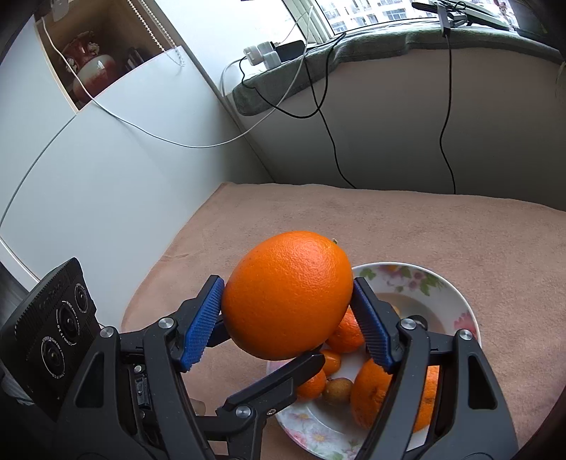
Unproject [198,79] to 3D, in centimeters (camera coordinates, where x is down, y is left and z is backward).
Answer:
(-36.9, 22.0, -43.7)

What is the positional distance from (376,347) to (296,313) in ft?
0.120

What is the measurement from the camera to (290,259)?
9.7 cm

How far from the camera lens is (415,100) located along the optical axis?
0.837 feet

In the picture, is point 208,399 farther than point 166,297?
No

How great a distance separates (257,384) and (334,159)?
0.447m

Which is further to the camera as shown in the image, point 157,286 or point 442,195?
point 157,286

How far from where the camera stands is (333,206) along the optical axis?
12.04 inches

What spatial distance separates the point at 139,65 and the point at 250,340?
56.6 centimetres

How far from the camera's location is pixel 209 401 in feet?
0.595

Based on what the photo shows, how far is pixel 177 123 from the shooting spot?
1.401 feet

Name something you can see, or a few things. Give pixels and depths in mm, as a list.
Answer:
- peach cloth (424,226): 213 mm
- small brown fruit (339,390): 125 mm
- orange (288,295): 89 mm
- plate (456,300): 124 mm

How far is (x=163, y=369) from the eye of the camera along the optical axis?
47mm

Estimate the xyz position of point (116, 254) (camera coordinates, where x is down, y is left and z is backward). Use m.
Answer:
(0.066, 0.359, -0.362)

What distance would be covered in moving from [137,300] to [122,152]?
0.323 metres

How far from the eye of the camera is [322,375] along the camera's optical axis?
13.3 centimetres

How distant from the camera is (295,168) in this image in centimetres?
56.6

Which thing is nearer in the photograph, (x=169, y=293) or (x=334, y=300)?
(x=334, y=300)
